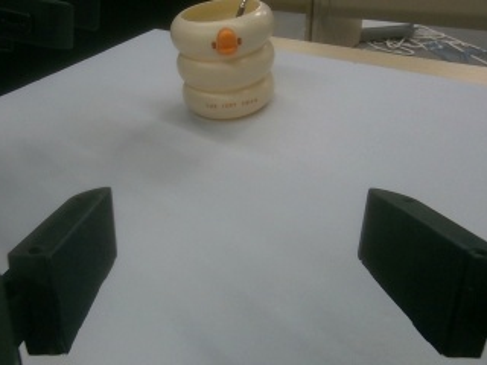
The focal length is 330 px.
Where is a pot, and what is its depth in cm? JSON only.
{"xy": [227, 64], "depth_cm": 31.0}
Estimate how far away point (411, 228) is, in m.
0.080
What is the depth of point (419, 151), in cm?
27.7
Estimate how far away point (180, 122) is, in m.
0.363
